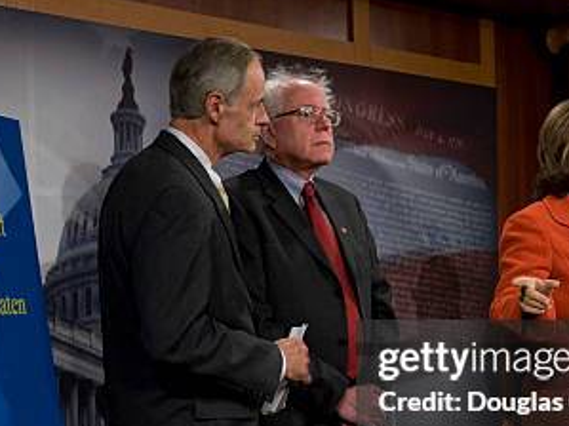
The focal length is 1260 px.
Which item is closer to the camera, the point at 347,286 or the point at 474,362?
the point at 474,362

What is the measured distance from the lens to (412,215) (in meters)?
4.40

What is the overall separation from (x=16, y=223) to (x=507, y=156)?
2872mm

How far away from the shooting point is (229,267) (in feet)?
8.00

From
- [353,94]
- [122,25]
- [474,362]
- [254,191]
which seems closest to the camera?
[474,362]

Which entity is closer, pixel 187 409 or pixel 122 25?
pixel 187 409

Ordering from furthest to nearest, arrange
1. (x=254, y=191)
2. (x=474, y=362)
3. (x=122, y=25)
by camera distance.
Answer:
(x=122, y=25), (x=254, y=191), (x=474, y=362)

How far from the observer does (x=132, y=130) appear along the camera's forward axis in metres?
3.54

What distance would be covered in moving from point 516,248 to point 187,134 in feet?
2.64

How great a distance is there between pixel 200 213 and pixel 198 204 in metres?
0.02

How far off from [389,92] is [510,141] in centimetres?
75

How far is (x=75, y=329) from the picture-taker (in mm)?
3329

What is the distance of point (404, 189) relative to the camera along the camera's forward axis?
437 cm

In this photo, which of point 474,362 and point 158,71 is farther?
point 158,71

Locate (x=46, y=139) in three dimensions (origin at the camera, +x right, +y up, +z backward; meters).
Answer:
(-0.63, 0.20, -3.34)

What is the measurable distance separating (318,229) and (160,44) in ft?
3.32

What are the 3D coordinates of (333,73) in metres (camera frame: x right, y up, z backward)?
(0.16, 0.46, -4.19)

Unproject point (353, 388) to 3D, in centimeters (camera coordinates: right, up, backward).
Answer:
(15, -39, -277)

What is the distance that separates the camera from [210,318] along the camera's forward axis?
2340 mm

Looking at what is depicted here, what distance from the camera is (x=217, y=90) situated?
255 cm

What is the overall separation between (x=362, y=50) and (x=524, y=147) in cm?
97

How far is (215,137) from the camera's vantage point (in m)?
2.55

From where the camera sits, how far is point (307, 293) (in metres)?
2.81
